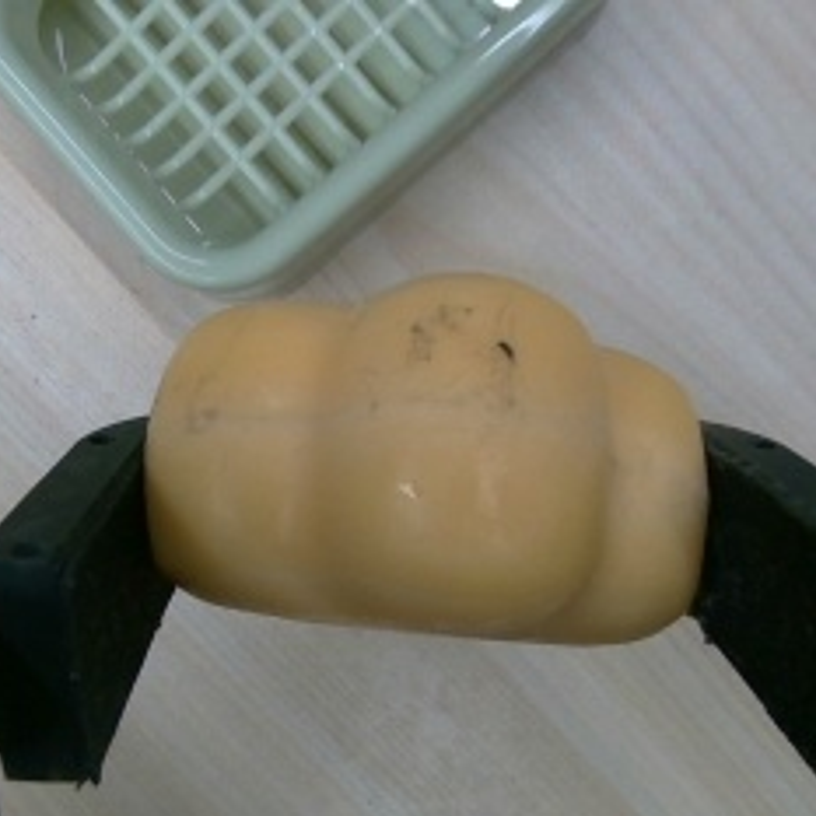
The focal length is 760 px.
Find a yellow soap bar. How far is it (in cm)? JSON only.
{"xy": [429, 464], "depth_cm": 6.9}
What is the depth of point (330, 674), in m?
0.190
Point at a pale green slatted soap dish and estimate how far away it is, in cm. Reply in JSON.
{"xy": [243, 113], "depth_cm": 16.8}
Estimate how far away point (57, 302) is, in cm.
18.0
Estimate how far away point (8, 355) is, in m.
0.182
